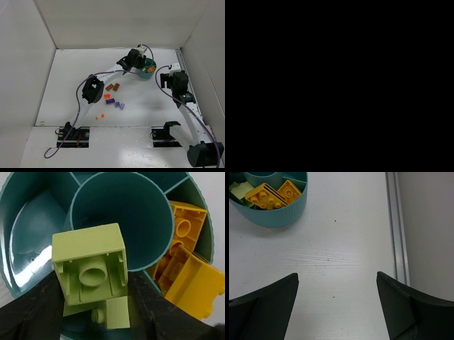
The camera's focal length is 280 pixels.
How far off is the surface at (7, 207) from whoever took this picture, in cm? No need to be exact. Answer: ~19 cm
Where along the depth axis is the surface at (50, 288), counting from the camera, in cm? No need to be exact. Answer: ~12 cm
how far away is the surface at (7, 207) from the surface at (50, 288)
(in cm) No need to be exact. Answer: ~10 cm
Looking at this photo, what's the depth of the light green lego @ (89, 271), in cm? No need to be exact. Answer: ~14 cm
